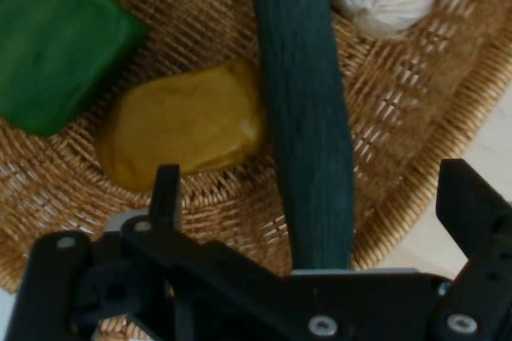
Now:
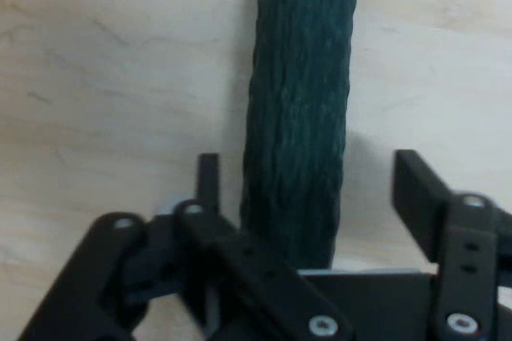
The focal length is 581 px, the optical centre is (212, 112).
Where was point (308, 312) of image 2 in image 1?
on the gripper
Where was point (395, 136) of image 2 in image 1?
out of view
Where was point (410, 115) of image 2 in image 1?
out of view
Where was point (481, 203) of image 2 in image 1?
out of view
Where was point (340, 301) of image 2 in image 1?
on the gripper
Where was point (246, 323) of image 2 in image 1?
on the gripper
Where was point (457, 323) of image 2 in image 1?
on the gripper
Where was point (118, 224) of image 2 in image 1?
on the gripper
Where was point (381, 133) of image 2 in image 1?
out of view
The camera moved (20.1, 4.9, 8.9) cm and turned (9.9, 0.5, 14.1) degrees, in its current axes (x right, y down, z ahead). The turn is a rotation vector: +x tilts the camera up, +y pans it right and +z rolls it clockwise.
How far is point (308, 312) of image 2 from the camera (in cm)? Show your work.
Same point in image 1: it moves with the camera, so can't triangulate
Depth by eye ≈ 9.7 cm
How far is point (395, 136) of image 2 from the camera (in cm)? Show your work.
Same point in image 1: out of view, so can't triangulate
Depth by eye ≈ 23.5 cm
